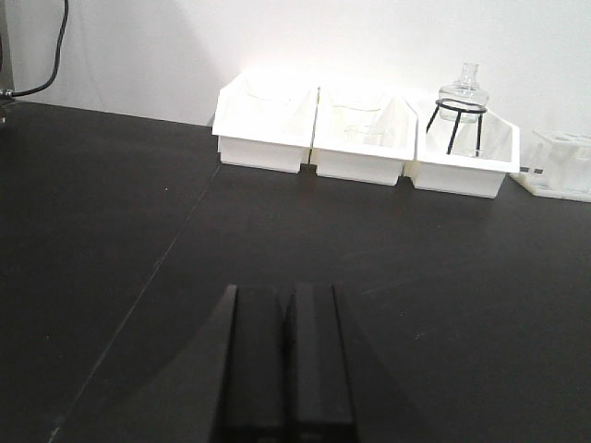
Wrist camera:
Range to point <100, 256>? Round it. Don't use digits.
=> forty-seven centimetres
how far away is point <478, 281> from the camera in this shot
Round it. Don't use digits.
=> fifty centimetres
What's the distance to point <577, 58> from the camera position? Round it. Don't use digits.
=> eighty-four centimetres
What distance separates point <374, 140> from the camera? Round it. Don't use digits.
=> seventy-nine centimetres
